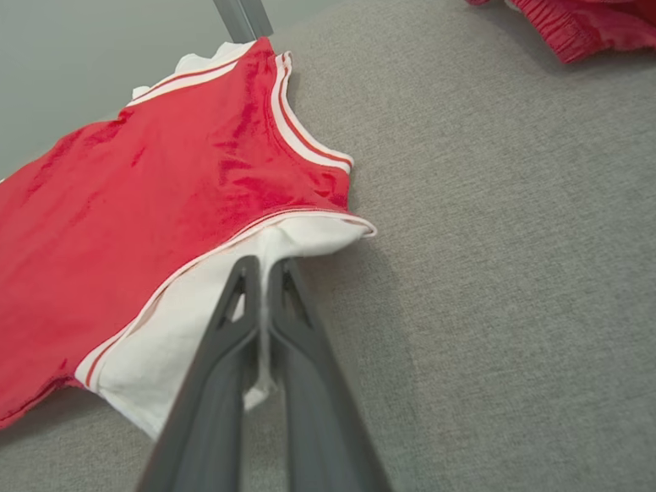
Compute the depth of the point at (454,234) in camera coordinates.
212 mm
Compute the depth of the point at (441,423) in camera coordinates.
173 mm
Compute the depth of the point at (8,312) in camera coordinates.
244 mm
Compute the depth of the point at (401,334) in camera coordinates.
193 mm
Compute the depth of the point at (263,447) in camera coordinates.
179 mm
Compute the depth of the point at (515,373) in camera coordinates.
177 mm
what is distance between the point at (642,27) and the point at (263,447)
271 mm
